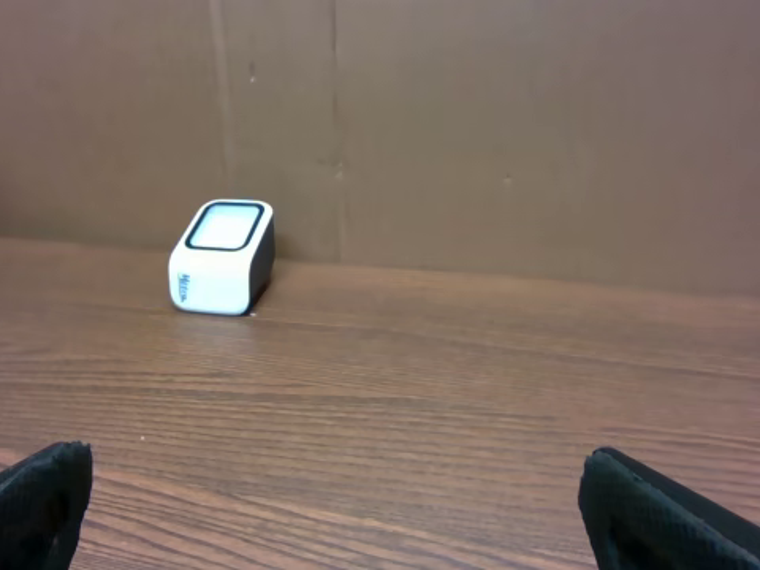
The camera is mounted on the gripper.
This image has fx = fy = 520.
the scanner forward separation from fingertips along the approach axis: 41.4 cm
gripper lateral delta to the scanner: left 11.8 cm
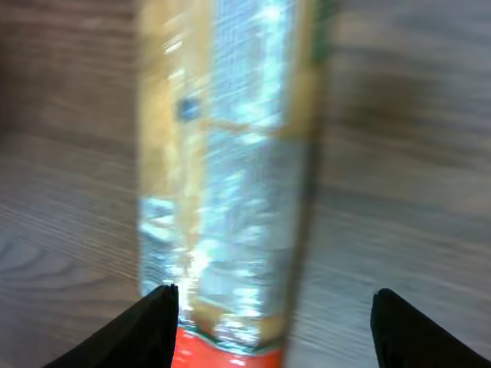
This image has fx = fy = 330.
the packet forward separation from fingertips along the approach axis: 5.1 cm
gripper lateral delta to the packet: left 2.1 cm
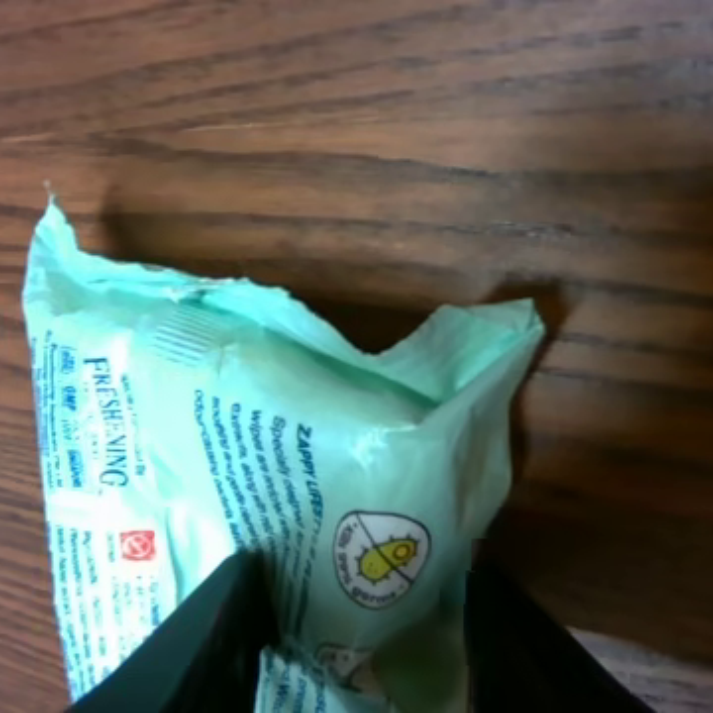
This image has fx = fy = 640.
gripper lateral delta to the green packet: left 1.8 cm
